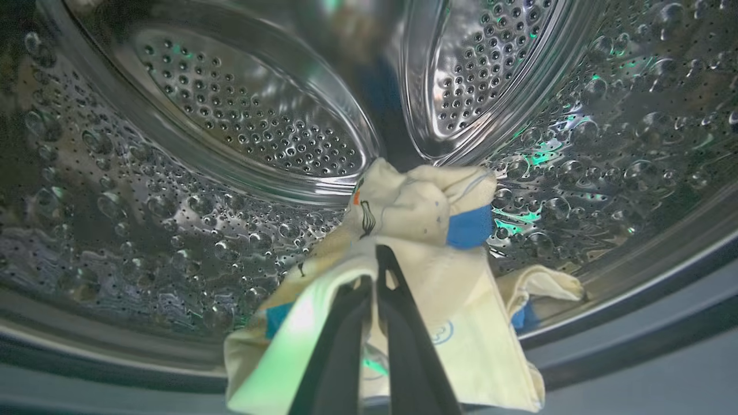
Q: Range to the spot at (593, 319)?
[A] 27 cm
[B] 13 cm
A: [B] 13 cm
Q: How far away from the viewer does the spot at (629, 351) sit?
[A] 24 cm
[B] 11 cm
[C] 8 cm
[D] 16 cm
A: [B] 11 cm
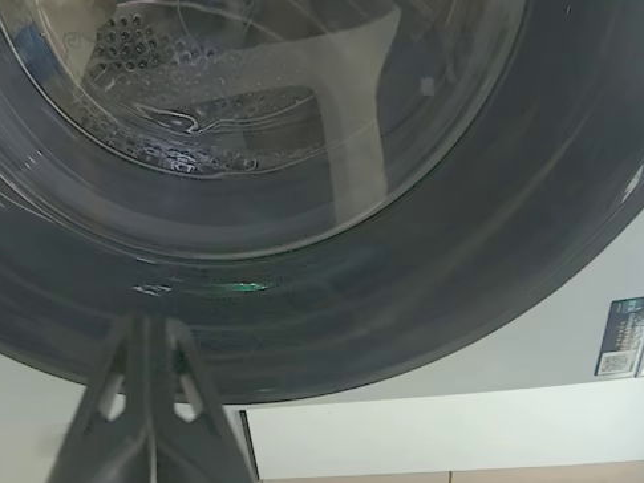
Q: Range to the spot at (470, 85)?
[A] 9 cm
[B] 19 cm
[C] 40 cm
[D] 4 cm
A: [C] 40 cm
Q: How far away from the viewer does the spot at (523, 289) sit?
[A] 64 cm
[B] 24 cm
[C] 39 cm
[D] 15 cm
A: [C] 39 cm
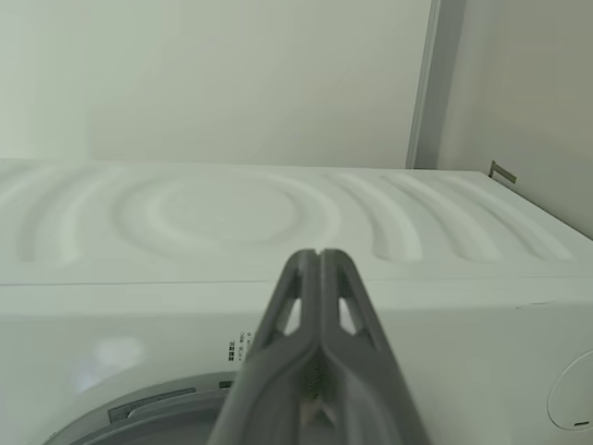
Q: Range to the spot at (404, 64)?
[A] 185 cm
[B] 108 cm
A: [B] 108 cm
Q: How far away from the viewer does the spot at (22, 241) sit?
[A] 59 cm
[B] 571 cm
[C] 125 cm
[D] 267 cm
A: [A] 59 cm
